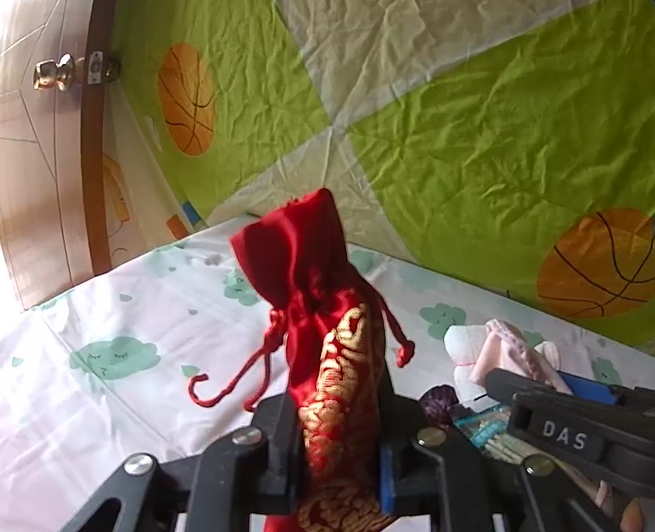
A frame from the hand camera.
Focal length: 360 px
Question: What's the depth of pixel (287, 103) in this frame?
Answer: The distance between the lens and pixel (287, 103) is 36.7 cm.

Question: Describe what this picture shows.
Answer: A black gripper holds a red and gold drawstring pouch over a white printed sheet, with a green and pale patterned cloth behind it, a door at the left and a few small items at the right.

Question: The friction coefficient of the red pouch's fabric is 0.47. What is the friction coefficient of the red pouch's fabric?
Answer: It is 0.47.

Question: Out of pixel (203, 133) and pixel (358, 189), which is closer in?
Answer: Of pixel (203, 133) and pixel (358, 189), the camera is closer to pixel (358, 189).

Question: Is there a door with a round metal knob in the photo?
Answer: Yes, there is a door with a round metal knob at the upper left.

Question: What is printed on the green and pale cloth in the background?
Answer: It has orange basketballs printed on it.

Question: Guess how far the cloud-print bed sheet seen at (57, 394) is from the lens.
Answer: The scene depth at the cloud-print bed sheet seen at (57, 394) is 16.8 cm.

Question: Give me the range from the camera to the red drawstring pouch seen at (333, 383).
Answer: The camera is separated from the red drawstring pouch seen at (333, 383) by 8.3 cm.

